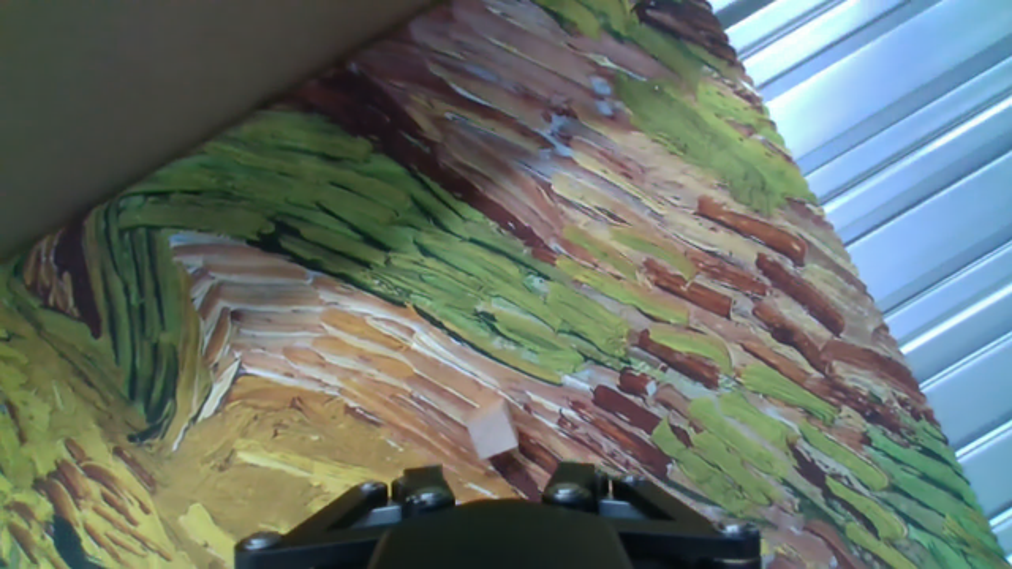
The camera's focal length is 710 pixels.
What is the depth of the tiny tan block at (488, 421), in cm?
32.0
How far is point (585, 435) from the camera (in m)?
0.350
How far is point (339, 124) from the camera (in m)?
0.340
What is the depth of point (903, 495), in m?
0.351
